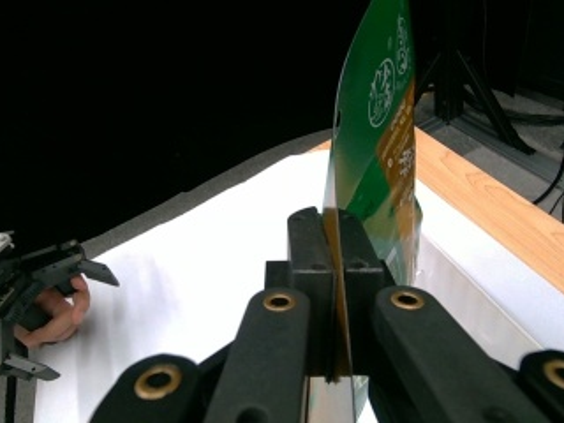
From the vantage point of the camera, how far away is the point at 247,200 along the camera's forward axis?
53.2 cm

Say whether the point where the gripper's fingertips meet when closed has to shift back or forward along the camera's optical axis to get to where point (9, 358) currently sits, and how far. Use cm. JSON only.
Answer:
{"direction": "forward", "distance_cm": 21.6}

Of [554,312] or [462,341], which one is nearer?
[462,341]

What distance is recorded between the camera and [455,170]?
483mm

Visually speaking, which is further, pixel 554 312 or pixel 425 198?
pixel 425 198

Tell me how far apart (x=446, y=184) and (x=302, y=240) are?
42.9 cm

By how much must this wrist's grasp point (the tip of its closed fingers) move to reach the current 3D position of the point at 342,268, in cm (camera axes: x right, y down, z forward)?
(0.1, 0.5, -3.5)

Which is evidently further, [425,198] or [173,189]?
[173,189]

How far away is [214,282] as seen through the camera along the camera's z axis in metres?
0.449

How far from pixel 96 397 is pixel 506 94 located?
184.7 centimetres

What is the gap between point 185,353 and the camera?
396 mm

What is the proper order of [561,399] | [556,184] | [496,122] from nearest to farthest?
[561,399], [556,184], [496,122]

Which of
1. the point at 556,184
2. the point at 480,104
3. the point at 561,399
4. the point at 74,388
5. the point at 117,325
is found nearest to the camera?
the point at 561,399

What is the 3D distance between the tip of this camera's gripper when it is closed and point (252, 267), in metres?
0.345

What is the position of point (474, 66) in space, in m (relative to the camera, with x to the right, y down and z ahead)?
(0.715, -0.539, 1.397)

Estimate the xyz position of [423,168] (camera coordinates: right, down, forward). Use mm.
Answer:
(185, -56, 494)

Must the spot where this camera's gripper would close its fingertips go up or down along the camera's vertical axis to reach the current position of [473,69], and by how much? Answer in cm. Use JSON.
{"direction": "up", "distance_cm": 52.7}

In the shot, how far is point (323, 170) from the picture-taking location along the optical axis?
53.3 centimetres

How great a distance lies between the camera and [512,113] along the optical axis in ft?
5.044

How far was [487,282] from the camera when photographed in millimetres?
358

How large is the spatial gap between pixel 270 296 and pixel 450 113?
1774 mm

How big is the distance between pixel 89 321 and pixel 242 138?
3.235 ft

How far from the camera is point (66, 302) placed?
0.411m

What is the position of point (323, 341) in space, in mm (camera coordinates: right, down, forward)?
(9, 27, 81)

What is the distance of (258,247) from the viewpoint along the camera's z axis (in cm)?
46.7

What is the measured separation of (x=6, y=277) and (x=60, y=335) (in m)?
0.089

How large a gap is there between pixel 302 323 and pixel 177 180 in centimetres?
135.3
